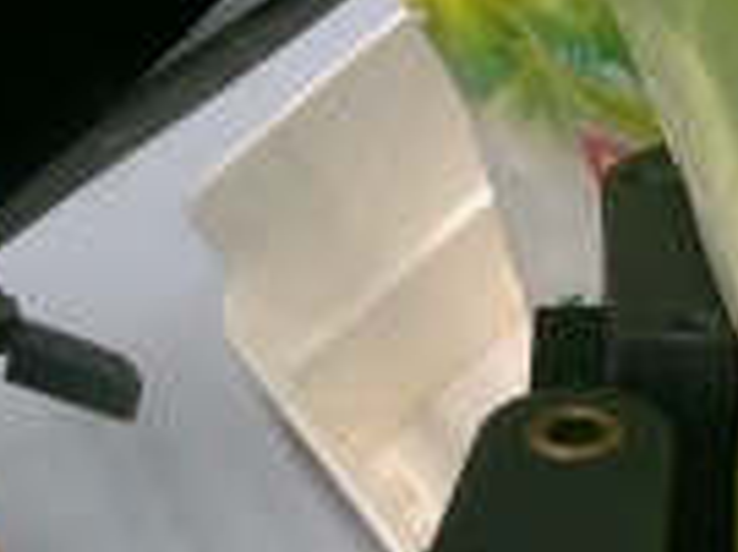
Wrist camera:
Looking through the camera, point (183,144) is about fifty-eight centimetres away.
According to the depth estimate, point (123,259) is fifty-six centimetres from the camera.
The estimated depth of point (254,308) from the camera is forty-four centimetres.
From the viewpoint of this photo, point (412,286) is forty centimetres away.
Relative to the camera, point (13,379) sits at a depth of thirty-nine centimetres.
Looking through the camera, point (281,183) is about forty-three centimetres away.
